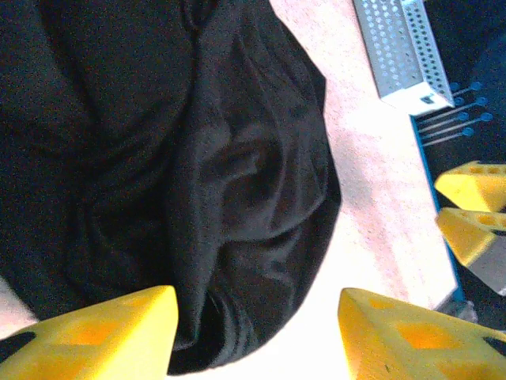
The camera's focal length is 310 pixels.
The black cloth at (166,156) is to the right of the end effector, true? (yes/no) No
